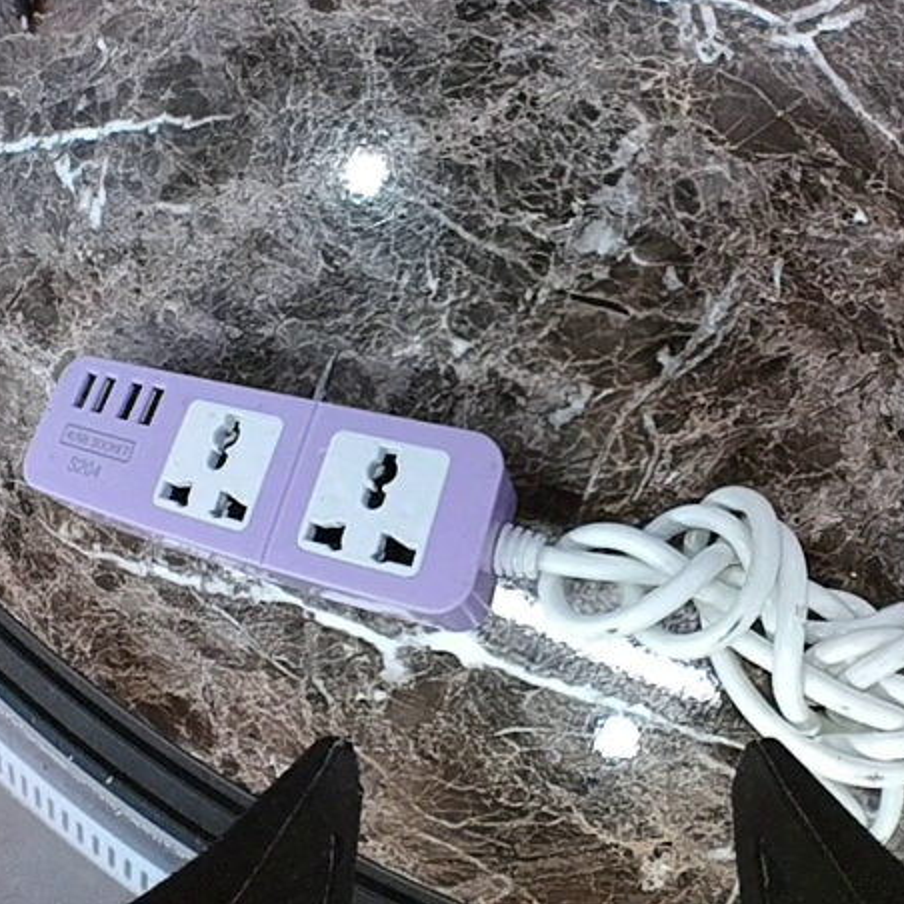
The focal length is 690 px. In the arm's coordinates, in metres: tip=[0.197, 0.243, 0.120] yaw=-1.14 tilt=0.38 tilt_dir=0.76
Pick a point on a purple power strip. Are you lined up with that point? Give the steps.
Purple power strip: pixel (373, 511)
Going straight down, the gripper lands at: (590, 603)
Error right in the picture ≈ -0.055 m
Error up in the picture ≈ 0.024 m
Picture right, in the arm's axes = (cos(yaw), sin(yaw)) = (cos(-1.14), sin(-1.14)) = (0.418, -0.909)
Picture up, in the arm's axes = (-sin(yaw), cos(yaw)) = (0.909, 0.418)
Move = error right · picture right + error up · picture up = -0.055 · (0.418, -0.909) + 0.024 · (0.909, 0.418) = (-0.001, 0.060) m
Goal = tip + move = (0.197, 0.243) + (-0.001, 0.060) = (0.196, 0.303) m
Length of the move = √((-0.001)² + 0.060²) = 0.060 m
Lined up (within 0.02 m)? 0.060 ≥ 0.02, so no
